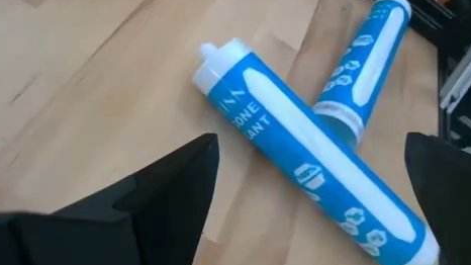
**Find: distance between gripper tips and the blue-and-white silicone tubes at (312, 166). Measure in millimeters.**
My estimate: 122 mm.

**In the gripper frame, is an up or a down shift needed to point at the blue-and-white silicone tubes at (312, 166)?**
Move the gripper down.

